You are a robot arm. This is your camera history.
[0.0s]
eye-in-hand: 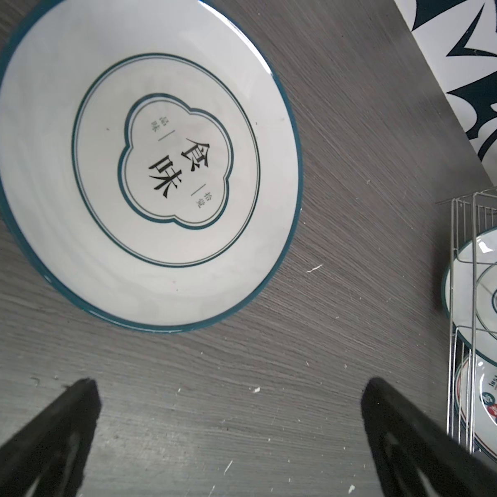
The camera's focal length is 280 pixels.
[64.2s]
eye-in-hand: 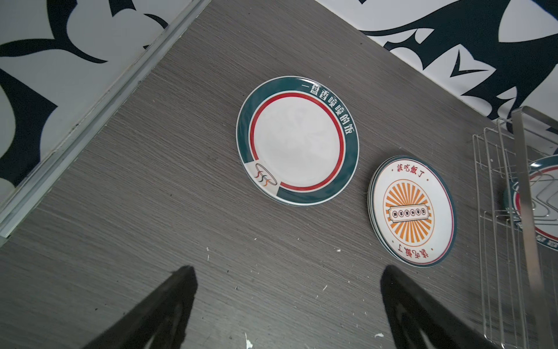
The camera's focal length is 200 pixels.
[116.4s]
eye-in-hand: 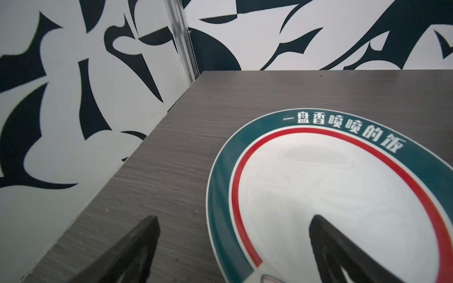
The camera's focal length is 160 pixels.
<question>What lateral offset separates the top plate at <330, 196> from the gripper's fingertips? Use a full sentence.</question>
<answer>For the fingers to line up with the top plate at <330, 196>, the hand should shift 0.091 meters right.</answer>
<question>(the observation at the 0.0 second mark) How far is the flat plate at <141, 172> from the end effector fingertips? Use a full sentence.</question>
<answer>Measured from the fingertips, the flat plate at <141, 172> is 0.131 meters away.</answer>
